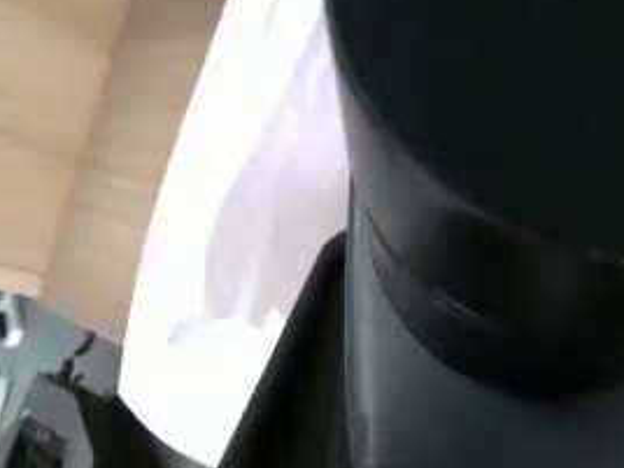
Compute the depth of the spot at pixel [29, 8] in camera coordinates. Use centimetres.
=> Roughly 74.7 centimetres from the viewpoint.
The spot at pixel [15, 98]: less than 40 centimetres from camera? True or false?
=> false
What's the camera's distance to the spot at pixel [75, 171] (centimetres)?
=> Depth: 78.1 centimetres.
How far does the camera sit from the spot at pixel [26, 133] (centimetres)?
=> I'd say 75.8 centimetres.
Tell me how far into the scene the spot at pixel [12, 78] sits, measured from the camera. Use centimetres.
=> 74.7 centimetres from the camera.
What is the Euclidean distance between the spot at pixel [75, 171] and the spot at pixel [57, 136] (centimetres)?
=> I'd say 3.6 centimetres.
